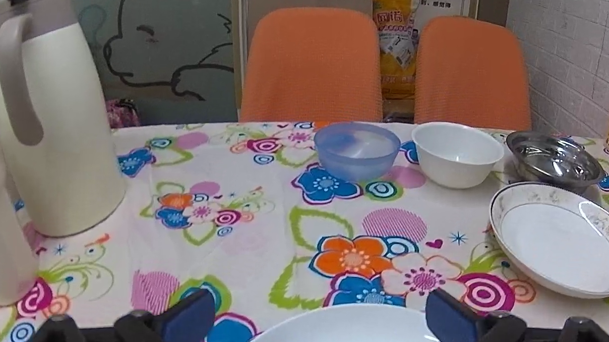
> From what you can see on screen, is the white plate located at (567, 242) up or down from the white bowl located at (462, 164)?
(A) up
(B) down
B
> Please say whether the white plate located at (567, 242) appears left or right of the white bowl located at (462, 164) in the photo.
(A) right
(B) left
A
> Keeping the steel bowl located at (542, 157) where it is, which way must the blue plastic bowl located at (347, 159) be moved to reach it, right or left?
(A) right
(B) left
A
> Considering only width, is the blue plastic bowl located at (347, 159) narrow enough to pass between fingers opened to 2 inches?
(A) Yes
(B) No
B
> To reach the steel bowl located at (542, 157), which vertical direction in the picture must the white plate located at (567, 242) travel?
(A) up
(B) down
A
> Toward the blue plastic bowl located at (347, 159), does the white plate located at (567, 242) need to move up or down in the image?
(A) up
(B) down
A
